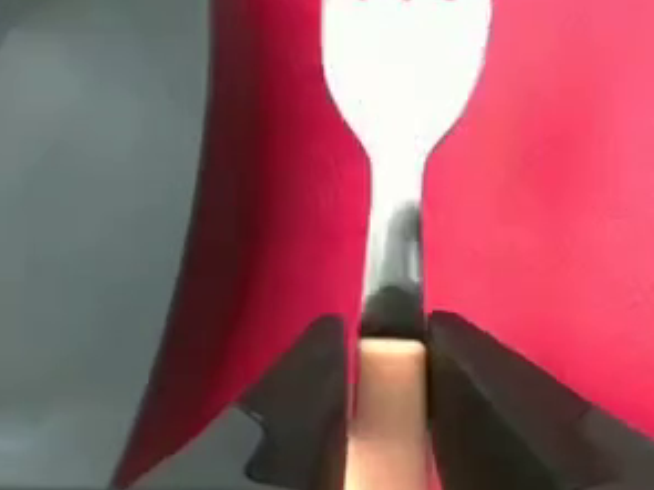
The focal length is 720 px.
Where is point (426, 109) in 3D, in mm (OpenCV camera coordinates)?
(15, -20, 105)

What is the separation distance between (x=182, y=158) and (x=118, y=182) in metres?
0.03

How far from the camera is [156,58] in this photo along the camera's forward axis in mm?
185

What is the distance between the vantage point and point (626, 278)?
0.347ft

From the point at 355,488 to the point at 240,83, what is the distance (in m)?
0.08

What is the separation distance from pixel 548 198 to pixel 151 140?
0.11 metres

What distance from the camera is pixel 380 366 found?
9.7 cm

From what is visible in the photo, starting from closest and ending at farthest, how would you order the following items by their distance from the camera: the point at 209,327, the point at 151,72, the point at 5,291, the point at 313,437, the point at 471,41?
the point at 313,437 < the point at 471,41 < the point at 209,327 < the point at 151,72 < the point at 5,291

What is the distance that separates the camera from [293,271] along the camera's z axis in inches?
5.82

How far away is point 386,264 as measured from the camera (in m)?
0.10

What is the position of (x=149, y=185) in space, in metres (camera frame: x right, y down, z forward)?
(-0.045, -0.015, 0.179)

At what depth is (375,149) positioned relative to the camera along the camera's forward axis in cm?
10.6

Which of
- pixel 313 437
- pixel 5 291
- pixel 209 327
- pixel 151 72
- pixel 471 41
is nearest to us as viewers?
pixel 313 437

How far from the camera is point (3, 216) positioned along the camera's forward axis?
22.5 cm

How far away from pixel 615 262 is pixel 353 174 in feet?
0.18

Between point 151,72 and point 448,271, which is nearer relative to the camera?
point 448,271

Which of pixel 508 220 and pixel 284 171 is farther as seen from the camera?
pixel 284 171

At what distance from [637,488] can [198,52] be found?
14.4 cm

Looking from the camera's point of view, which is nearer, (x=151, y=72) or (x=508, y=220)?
(x=508, y=220)

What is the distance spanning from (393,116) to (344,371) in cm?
4.1

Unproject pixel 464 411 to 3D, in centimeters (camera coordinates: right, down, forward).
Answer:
(1.6, 1.9, 8.5)

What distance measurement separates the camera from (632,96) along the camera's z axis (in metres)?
0.11

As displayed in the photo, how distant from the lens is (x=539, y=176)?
11.6 centimetres
